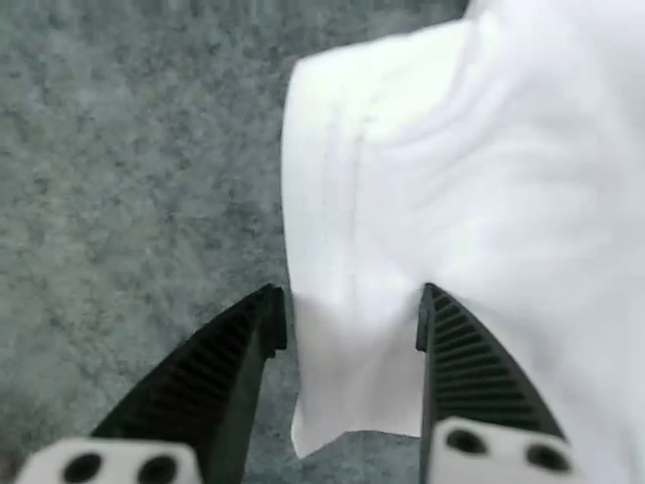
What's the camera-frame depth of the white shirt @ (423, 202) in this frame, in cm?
~10.8 centimetres
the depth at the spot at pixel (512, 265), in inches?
~4.4 inches
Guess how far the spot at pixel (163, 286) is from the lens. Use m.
~0.129 metres
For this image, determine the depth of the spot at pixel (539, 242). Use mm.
~109 millimetres
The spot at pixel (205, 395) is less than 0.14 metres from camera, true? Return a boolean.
True
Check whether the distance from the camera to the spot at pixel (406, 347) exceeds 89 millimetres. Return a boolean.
True
